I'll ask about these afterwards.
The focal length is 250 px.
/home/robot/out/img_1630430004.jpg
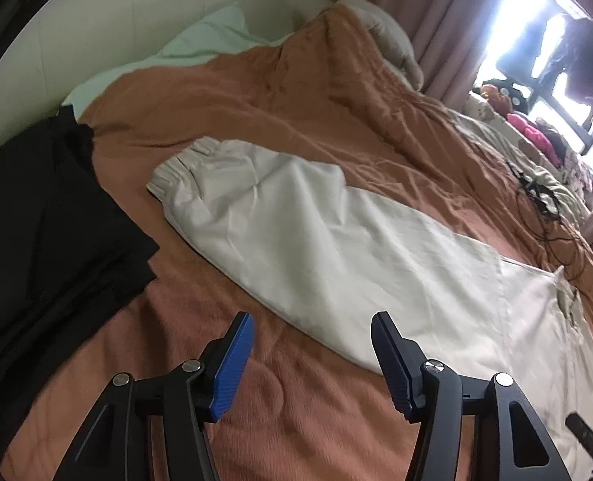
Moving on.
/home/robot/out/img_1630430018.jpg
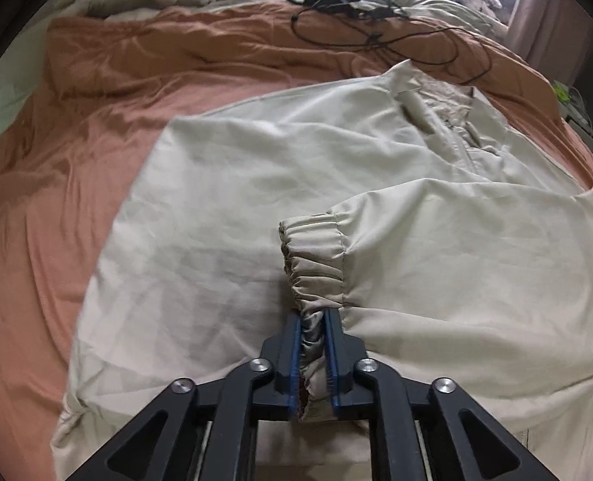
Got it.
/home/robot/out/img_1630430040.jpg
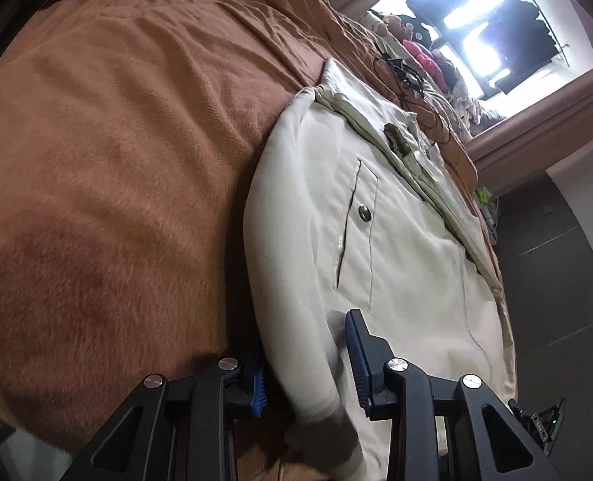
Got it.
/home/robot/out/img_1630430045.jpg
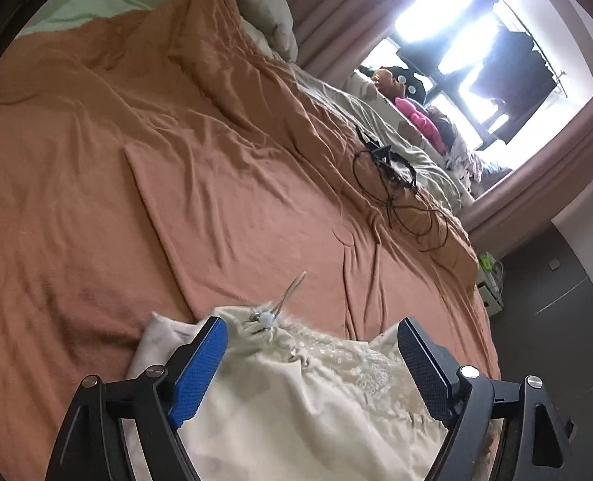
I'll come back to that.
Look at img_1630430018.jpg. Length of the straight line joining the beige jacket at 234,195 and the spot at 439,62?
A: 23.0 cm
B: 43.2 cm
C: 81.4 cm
B: 43.2 cm
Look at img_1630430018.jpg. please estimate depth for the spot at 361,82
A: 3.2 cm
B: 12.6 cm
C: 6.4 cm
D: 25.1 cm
D: 25.1 cm
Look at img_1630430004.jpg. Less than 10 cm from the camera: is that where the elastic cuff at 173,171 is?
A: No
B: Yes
A: No
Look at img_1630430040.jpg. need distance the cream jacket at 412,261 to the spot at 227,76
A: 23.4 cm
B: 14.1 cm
A: 23.4 cm
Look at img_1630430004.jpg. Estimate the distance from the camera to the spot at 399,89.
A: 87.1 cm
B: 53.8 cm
B: 53.8 cm
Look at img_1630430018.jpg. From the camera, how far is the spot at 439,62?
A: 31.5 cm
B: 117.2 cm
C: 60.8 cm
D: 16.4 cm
A: 31.5 cm
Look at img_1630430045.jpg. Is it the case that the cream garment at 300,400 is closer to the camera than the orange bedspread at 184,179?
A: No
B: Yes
B: Yes
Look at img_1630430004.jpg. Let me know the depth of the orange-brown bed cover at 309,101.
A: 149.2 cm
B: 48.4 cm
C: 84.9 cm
B: 48.4 cm
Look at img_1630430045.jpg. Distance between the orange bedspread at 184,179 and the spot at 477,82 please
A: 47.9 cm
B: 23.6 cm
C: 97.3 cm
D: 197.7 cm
D: 197.7 cm
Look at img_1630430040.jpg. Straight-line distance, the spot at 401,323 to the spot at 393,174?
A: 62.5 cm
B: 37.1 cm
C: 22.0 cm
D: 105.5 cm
C: 22.0 cm
